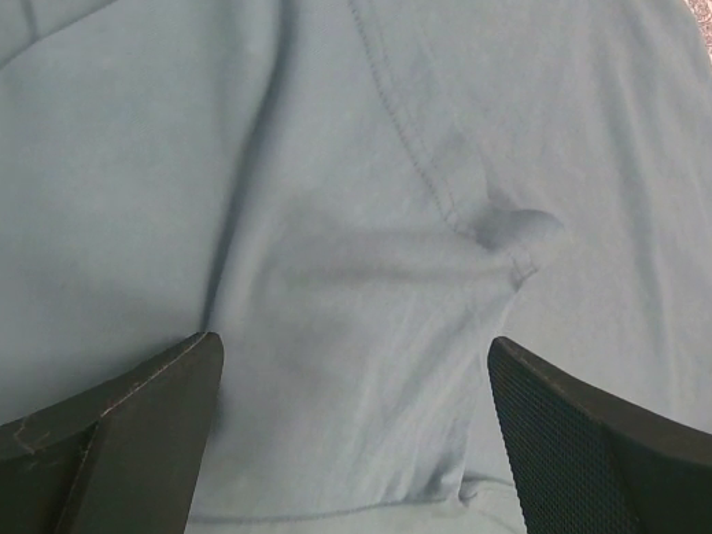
- What distance separates the spot at [118, 43] from the camera (centimeters)? Format: JSON
- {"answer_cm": 13.5}
- Taking depth into account, what's the distance between the spot at [158, 162] and the spot at [187, 397] (centimeters)? Format: JSON
- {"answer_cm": 6.3}
- At what distance from the camera does the spot at [122, 76] appear (centimeters)? Format: JSON
- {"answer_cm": 13.6}
- Need depth of the spot at [158, 409] from the camera. Use centimeters. Format: JSON
- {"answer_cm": 10.4}
- Can you estimate how far the spot at [302, 58] is from the spot at [158, 409] (centimeters)? Format: JSON
- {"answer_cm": 11.5}
- How far is the spot at [44, 107] to the spot at [118, 43] (centimeters)? Format: JSON
- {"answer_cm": 2.5}
- For this image, determine the depth of the spot at [302, 58]. Use centimeters. Format: JSON
- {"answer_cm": 16.9}
- Find the distance between the spot at [44, 107] and the camera. Use centimeters. Format: JSON
- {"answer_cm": 12.6}
